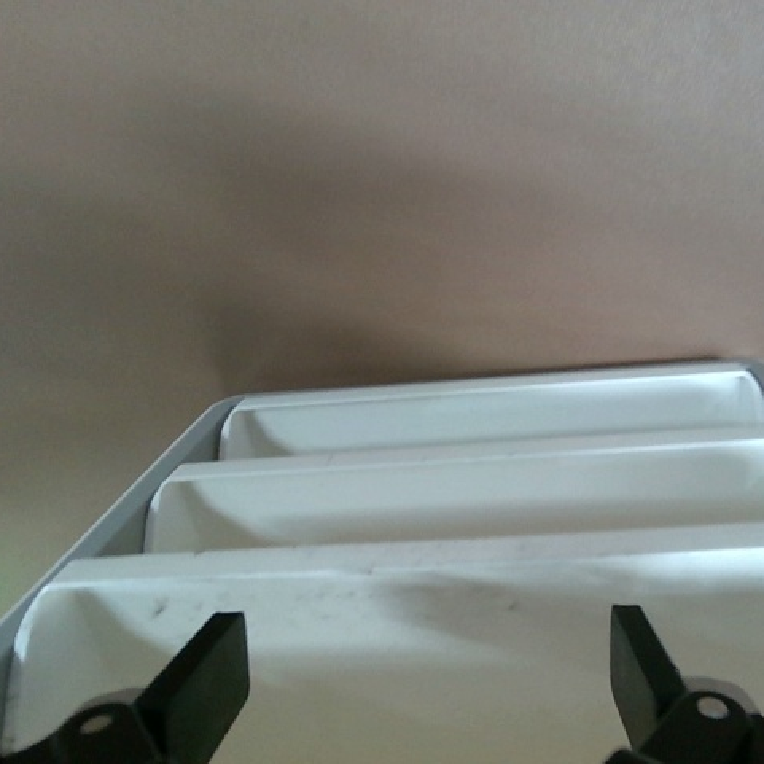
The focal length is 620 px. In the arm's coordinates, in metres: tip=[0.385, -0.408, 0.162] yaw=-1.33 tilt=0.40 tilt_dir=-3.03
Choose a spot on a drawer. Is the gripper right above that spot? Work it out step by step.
Drawer: pixel (484, 613)
Spot straight below the gripper: (436, 591)
Gap right in the image ≈ 0.013 m
Gap up in the image ≈ -0.007 m
Image right, in the arm's axes = (cos(yaw), sin(yaw)) = (cos(-1.33), sin(-1.33)) = (0.238, -0.971)
Image up, in the arm's axes = (-sin(yaw), cos(yaw)) = (0.971, 0.238)
Move = gap right · image right + gap up · image up = 0.013 · (0.238, -0.971) + (-0.007) · (0.971, 0.238) = (-0.004, -0.014) m
Target = tip + move = (0.385, -0.408) + (-0.004, -0.014) = (0.381, -0.422) m
Distance to move = √((-0.004)² + (-0.014)²) = 0.015 m
Lined up (within 0.02 m)? 0.015 < 0.02, so yes
